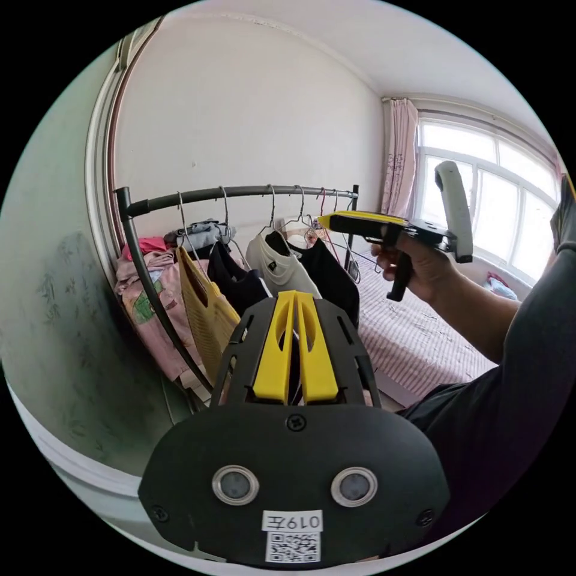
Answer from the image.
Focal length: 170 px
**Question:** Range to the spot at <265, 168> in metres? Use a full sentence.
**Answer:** The spot at <265, 168> appears at a camera distance of 1.24 m.

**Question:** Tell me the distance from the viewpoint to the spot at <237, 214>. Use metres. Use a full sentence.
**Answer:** The spot at <237, 214> lies at roughly 1.28 m from the camera.

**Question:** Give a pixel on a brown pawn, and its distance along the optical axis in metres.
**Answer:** No brown pawn in view, so I can't say.

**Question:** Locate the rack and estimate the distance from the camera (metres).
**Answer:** <240, 193>, 0.34 m

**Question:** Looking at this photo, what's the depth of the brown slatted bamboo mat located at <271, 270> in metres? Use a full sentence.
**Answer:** I can't see the brown slatted bamboo mat here.

